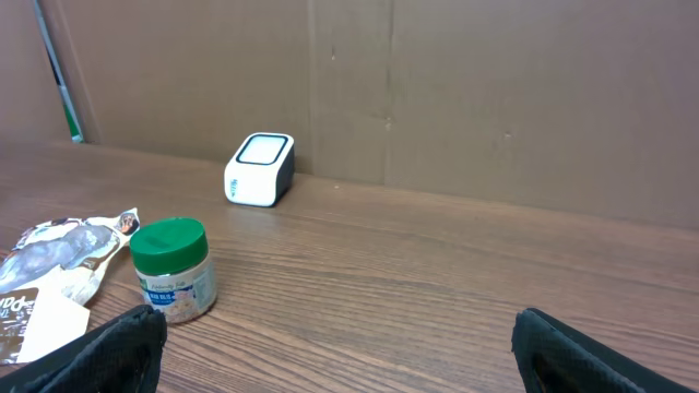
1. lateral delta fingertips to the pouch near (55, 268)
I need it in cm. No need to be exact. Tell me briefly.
31 cm to the left.
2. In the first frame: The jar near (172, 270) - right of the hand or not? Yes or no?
No
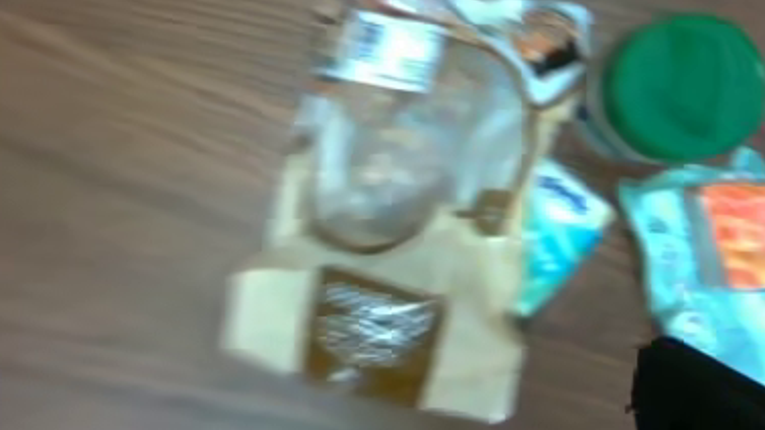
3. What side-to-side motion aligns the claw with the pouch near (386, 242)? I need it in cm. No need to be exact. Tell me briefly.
3 cm to the right, approximately.
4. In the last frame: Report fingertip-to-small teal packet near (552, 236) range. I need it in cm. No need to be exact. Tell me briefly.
Something like 27 cm.
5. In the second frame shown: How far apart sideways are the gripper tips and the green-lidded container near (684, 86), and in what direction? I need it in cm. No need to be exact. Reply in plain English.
16 cm to the right to line up with the green-lidded container near (684, 86).
